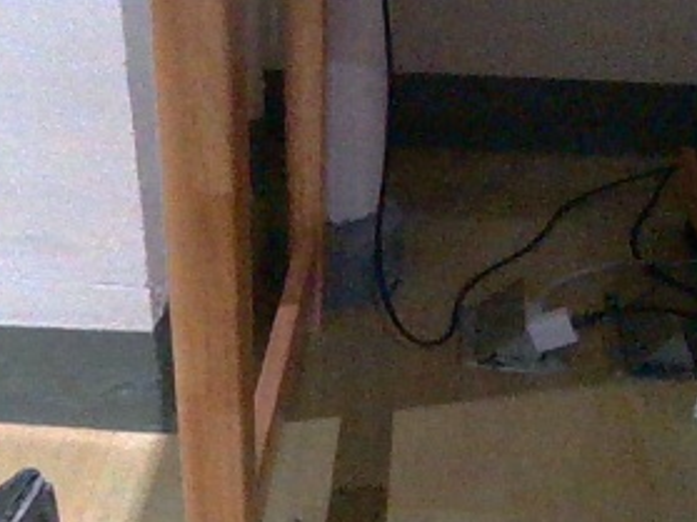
Query: Along the viewing direction, how far away is point [151, 268]?
A: 59.7 cm
B: 120.2 cm
C: 84.7 cm
D: 42.1 cm
Result: C: 84.7 cm
Query: Who's farther from the camera here, point [168, 188] or point [131, 313]?
A: point [131, 313]
B: point [168, 188]
Result: A: point [131, 313]
Query: what's the real distance point [383, 443] to point [131, 313]
A: 25.1 cm
B: 11.0 cm
C: 37.8 cm
D: 16.6 cm
Result: A: 25.1 cm
Query: am i right that point [608, 265] is further from camera than point [51, 325]
A: No
B: Yes
Result: B: Yes
Query: I want to know how far point [383, 443] is from the camera.
A: 89.0 cm
B: 260.7 cm
C: 152.4 cm
Result: A: 89.0 cm
Query: How far from the camera would you say point [203, 251] is?
A: 24.0 cm
B: 48.5 cm
Result: B: 48.5 cm
